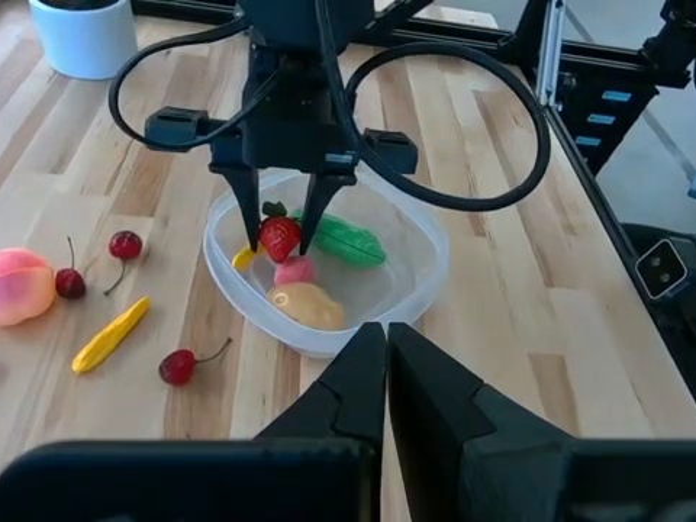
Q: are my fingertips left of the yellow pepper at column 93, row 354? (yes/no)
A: No
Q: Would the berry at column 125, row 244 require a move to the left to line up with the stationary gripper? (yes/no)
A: No
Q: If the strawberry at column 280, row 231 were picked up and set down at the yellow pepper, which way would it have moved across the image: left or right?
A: left
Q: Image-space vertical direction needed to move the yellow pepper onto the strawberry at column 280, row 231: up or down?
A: up
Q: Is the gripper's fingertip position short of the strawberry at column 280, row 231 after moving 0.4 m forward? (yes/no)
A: No
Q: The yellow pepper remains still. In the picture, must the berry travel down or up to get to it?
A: down
